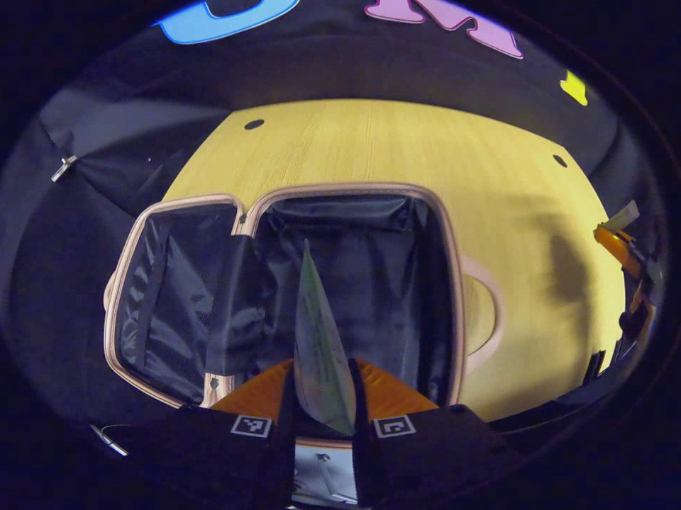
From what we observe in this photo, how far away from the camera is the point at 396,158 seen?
0.36m

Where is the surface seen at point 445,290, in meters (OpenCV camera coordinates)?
(0.101, 0.038, 0.200)

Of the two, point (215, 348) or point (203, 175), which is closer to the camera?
point (215, 348)

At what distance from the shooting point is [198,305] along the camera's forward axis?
0.745 feet

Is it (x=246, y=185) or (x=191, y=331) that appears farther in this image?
(x=246, y=185)

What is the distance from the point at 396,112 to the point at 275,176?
0.34 m

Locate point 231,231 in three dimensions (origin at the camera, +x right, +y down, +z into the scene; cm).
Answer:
(-13.6, -3.4, 25.9)

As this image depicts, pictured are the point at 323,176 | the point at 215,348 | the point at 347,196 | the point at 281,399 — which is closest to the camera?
the point at 281,399

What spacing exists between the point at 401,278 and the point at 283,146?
0.36 meters

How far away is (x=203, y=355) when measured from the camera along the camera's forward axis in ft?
0.66

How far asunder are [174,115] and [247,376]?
2.525ft

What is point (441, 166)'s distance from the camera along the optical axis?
342 millimetres

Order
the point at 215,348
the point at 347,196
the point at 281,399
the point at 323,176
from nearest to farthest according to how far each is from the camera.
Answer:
the point at 281,399, the point at 215,348, the point at 347,196, the point at 323,176

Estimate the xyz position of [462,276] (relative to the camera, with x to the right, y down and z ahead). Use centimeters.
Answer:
(11.6, 2.2, 19.2)

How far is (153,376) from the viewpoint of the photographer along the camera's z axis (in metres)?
0.18

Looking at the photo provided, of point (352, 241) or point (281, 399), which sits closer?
point (281, 399)

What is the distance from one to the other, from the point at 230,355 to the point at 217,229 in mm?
179

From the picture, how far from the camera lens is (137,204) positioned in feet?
1.56

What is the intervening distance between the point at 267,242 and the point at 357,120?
1.214 ft

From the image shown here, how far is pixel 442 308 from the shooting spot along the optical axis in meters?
0.20

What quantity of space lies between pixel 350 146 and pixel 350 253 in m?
0.25

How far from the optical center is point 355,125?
1.333 feet

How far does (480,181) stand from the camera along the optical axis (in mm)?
328
